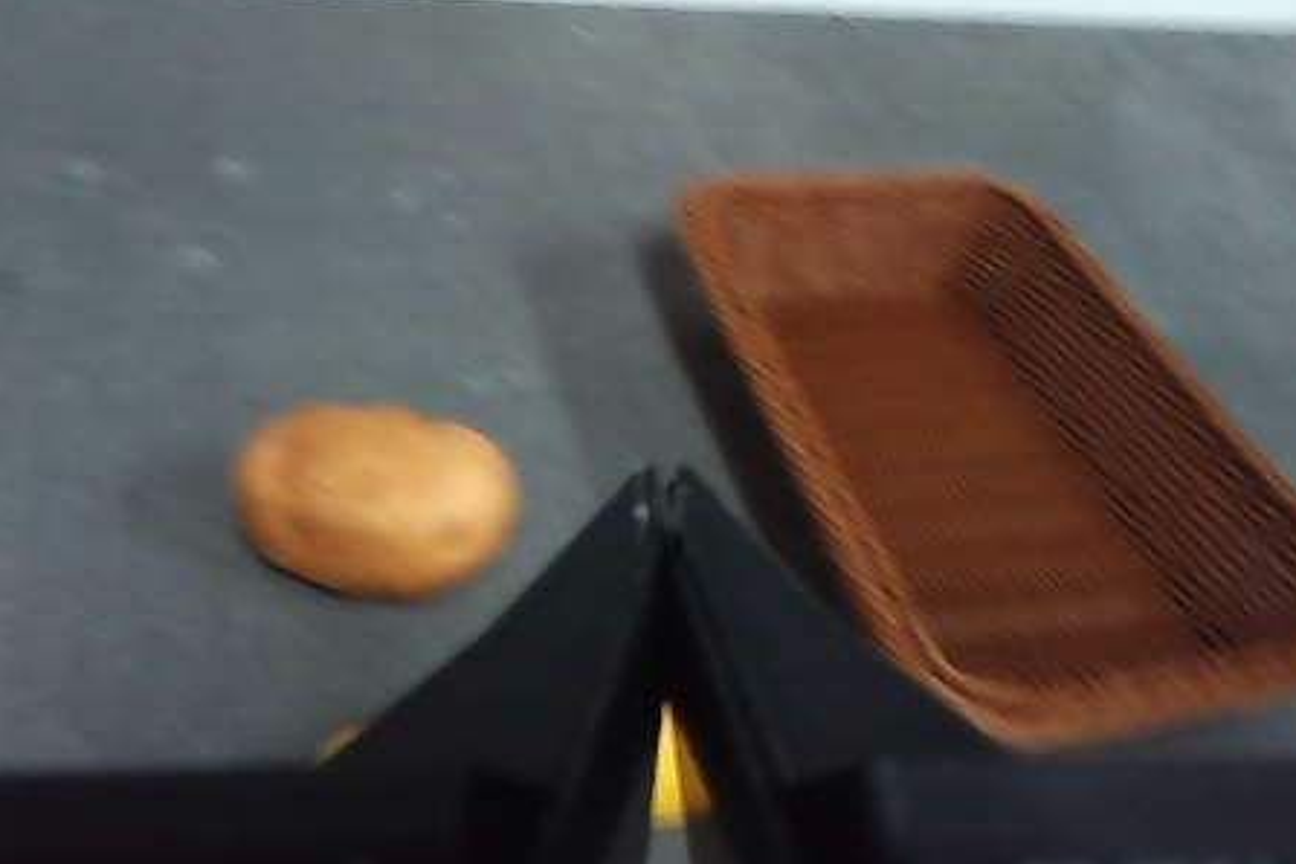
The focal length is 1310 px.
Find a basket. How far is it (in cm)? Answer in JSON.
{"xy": [1019, 447], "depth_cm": 58.1}
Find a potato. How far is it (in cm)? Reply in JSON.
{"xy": [372, 497], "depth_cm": 42.0}
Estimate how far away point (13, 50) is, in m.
0.671
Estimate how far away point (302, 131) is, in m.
0.668
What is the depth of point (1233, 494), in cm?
50.8
